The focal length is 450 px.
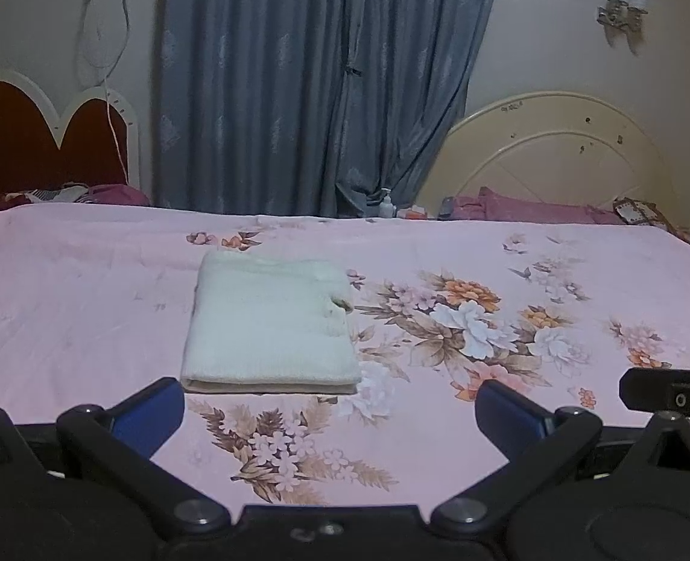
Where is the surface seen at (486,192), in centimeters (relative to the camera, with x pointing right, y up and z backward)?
(66.6, 41.1, -200.8)

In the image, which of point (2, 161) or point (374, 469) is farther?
point (2, 161)

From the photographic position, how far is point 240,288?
0.540 metres

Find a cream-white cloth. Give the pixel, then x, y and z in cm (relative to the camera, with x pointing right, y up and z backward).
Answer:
(271, 323), at (-8.1, -4.7, -48.8)

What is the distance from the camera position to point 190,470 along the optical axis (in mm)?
322

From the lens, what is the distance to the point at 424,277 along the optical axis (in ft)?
2.277

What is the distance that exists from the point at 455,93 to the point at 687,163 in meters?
1.705

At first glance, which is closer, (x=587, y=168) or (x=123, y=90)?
(x=123, y=90)

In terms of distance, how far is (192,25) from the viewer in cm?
148.5

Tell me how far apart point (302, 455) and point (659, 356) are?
529 mm

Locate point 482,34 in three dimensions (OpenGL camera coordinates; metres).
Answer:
(0.614, 1.077, -1.692)

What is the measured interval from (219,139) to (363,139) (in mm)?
606

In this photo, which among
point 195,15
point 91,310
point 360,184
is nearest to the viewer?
point 91,310

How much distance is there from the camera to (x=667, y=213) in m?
2.235

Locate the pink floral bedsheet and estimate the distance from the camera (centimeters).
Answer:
(41, 301), 48.9 centimeters

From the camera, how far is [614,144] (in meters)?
2.005

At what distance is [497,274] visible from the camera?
0.734 meters

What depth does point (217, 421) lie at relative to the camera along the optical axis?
37.7 cm

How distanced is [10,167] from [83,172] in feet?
1.253
